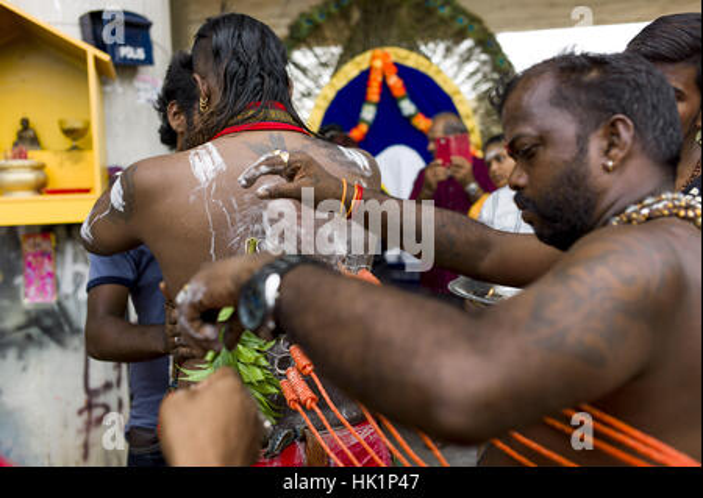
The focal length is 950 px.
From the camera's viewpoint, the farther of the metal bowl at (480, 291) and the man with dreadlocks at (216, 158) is the metal bowl.
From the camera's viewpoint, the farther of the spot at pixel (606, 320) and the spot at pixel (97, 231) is the spot at pixel (97, 231).
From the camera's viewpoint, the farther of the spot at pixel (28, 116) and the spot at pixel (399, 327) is the spot at pixel (28, 116).
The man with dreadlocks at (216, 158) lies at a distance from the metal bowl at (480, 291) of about 0.64 meters.
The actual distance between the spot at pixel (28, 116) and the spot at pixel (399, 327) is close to 2.11 meters.
